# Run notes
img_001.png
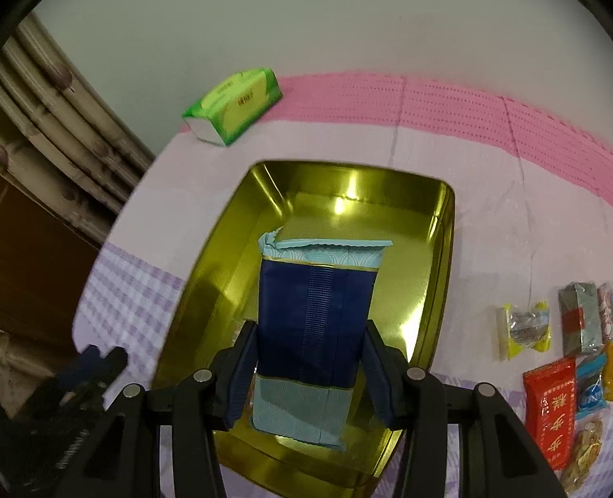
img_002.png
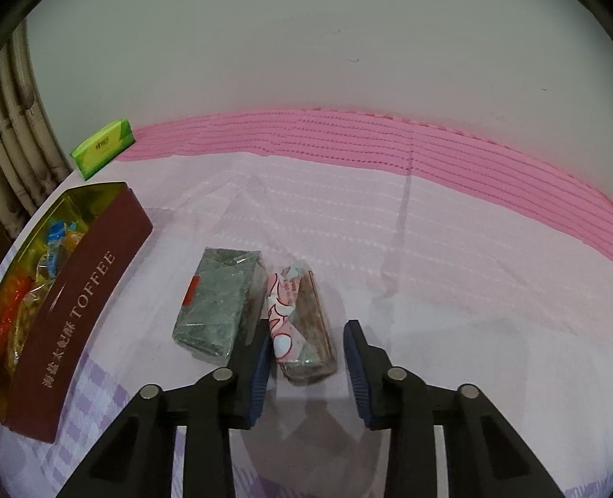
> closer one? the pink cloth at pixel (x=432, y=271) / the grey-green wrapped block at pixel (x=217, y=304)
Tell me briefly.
The grey-green wrapped block is in front.
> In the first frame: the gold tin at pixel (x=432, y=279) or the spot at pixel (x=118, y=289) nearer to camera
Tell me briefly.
Should be the gold tin at pixel (x=432, y=279).
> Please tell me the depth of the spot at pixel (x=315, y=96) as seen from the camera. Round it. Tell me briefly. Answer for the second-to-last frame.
Its depth is about 34 cm.
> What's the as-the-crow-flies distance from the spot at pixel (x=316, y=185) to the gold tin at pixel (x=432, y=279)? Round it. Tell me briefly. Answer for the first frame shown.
About 13 cm, straight-line.
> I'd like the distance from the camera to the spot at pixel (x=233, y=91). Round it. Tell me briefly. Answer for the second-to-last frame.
Maybe 30 cm.
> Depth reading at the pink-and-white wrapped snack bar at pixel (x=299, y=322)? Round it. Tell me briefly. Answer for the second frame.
About 11 cm from the camera.
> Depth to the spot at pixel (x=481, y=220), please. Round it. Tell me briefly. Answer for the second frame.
The spot at pixel (x=481, y=220) sits about 19 cm away.
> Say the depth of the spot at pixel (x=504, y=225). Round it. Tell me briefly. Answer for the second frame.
18 cm.
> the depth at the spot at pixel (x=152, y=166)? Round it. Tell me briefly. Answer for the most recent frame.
Roughly 27 cm.
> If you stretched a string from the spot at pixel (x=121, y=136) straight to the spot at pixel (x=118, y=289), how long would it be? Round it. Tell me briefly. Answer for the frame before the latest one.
Best guess: 79 cm.
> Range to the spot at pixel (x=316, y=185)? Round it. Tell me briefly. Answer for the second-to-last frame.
About 23 cm from the camera.
